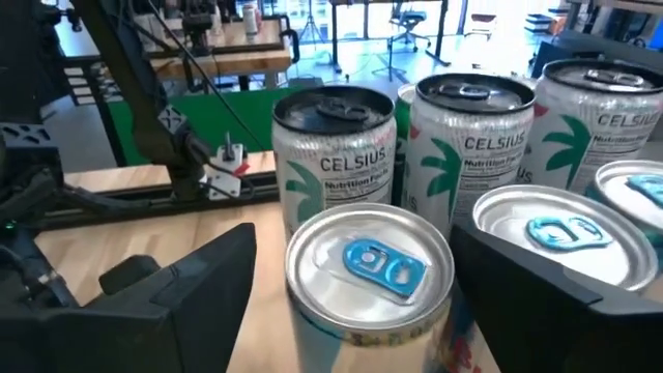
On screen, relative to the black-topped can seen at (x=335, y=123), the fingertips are lower.
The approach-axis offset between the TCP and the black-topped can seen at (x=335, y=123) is 4.8 cm.
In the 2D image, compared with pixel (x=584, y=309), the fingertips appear higher.
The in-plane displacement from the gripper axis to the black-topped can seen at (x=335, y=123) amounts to 0.8 cm to the left and 3.1 cm up.
